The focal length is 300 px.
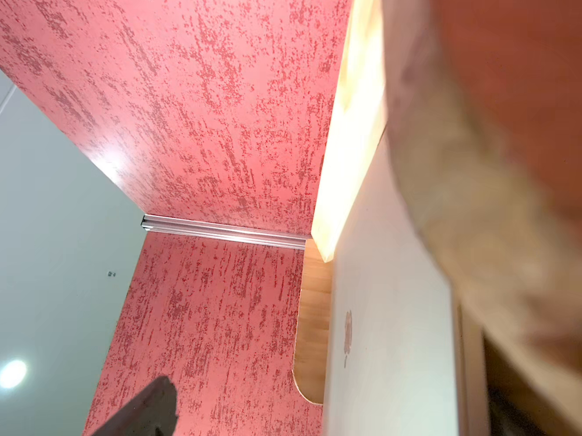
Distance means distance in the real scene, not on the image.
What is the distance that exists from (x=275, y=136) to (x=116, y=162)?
374 millimetres

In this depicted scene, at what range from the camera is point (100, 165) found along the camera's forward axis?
66.4 centimetres

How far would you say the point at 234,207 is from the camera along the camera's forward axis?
0.739 m

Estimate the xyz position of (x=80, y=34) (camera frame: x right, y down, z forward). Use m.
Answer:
(-0.248, -0.203, 0.374)

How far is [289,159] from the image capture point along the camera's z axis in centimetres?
52.5

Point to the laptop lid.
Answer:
(389, 332)

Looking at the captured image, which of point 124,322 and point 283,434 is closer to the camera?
point 283,434

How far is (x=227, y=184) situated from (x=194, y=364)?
0.450m

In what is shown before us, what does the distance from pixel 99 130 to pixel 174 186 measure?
0.606 feet

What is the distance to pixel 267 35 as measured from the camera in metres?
0.325

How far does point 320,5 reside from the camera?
0.291 m

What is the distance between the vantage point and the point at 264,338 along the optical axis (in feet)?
2.557

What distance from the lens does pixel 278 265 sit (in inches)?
33.48

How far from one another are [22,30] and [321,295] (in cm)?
48.3

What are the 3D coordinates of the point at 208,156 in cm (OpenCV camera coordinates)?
(-15.0, -10.6, 56.5)

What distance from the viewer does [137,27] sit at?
34.9 centimetres

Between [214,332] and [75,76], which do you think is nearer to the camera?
[75,76]
